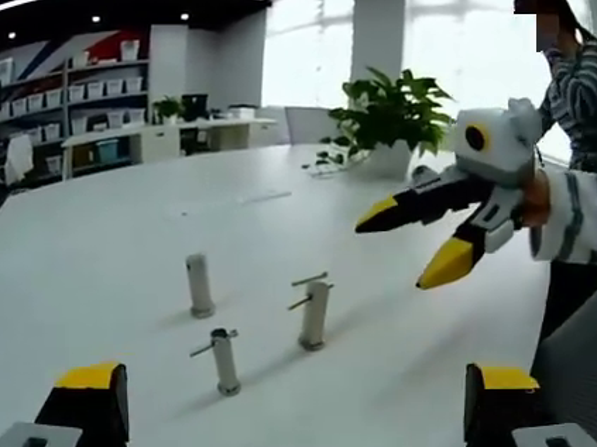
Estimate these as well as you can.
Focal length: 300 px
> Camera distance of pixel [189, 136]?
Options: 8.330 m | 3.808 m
3.808 m
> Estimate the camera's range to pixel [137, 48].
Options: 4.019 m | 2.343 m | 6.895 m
4.019 m
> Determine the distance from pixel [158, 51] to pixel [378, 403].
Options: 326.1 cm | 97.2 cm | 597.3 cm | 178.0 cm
597.3 cm
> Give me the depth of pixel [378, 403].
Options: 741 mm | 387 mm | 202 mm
202 mm
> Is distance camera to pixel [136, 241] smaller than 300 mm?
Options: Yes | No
No
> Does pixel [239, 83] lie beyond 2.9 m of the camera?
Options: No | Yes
Yes
